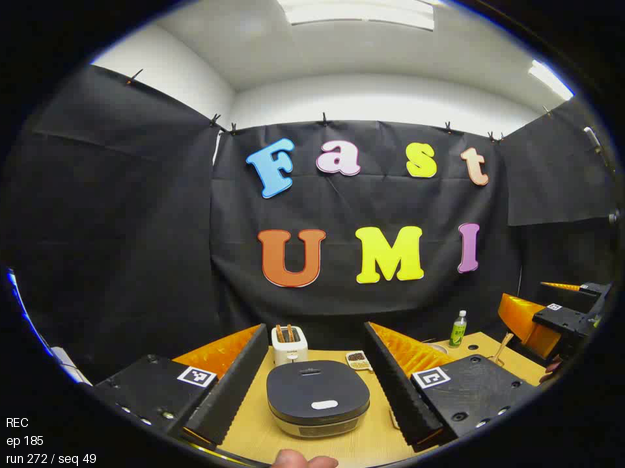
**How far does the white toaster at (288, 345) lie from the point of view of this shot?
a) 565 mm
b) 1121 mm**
a)

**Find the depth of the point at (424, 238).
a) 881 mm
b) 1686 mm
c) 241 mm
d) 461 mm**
a)

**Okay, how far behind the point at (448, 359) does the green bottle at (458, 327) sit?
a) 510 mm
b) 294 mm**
a)

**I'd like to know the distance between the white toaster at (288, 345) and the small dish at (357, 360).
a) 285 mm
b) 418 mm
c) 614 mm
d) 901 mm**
a)

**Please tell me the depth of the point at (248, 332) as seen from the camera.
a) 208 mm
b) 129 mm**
b)

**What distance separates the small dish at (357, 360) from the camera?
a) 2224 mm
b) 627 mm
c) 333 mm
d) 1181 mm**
b)

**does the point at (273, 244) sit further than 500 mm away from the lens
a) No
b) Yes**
b)

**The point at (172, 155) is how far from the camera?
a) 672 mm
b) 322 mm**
a)

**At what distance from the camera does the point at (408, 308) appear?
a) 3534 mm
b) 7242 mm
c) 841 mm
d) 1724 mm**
c)

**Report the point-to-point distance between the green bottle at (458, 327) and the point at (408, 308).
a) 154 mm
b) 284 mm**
b)

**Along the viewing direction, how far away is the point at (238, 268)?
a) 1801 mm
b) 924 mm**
b)

